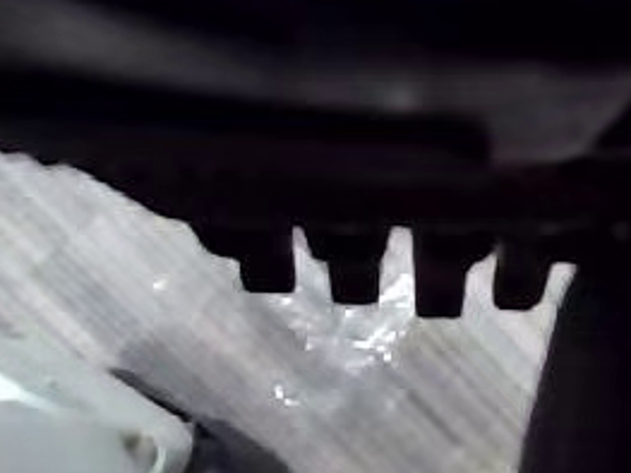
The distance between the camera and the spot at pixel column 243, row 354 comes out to 0.60 m.
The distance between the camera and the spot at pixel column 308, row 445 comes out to 0.59 m.
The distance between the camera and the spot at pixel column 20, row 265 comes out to 0.58 m.
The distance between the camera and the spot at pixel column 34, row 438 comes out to 0.19 m.
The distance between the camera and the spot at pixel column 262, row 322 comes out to 0.61 m.
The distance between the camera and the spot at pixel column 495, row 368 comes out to 0.66 m.
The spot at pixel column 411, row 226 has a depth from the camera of 0.08 m.
